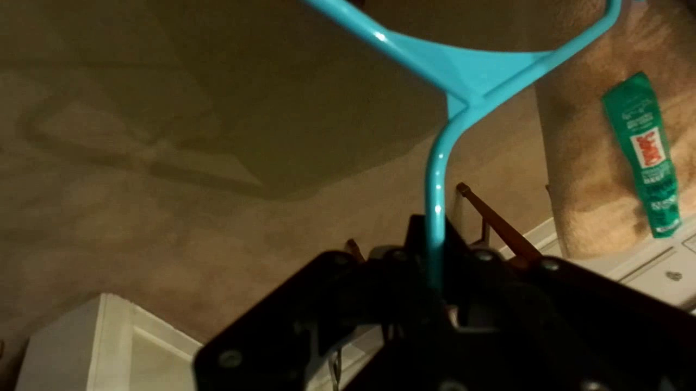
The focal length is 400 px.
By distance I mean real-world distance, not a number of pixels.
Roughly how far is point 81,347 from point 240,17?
0.979m

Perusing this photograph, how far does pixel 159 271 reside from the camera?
1.224 m

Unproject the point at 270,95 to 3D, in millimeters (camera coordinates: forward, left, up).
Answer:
(1006, 202, 255)

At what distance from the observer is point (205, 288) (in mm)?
1328

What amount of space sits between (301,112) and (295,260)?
0.555m

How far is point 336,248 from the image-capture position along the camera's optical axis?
1.416 metres

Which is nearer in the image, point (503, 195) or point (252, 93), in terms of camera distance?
point (252, 93)

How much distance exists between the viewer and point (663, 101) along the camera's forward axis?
33.6cm

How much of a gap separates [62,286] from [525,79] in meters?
1.376

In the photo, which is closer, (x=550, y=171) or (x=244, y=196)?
(x=550, y=171)

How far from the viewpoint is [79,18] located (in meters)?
0.784

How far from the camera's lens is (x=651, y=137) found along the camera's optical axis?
0.333 meters

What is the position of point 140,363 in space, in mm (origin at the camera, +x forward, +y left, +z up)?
(1232, 648, -514)

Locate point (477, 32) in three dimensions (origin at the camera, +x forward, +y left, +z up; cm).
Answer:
(109.4, -34.7, 45.2)

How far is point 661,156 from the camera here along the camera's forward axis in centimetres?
34.6

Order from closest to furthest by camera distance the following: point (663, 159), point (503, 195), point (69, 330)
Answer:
point (663, 159) → point (69, 330) → point (503, 195)

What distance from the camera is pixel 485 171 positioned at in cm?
143.3

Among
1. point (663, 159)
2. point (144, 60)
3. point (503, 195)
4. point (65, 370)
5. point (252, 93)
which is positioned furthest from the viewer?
point (503, 195)

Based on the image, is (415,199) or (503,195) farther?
(503,195)

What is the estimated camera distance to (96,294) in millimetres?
1199

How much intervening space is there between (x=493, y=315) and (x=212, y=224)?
3.857 feet

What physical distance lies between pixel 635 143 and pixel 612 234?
0.489 feet

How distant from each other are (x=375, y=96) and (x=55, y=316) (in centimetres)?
115.5
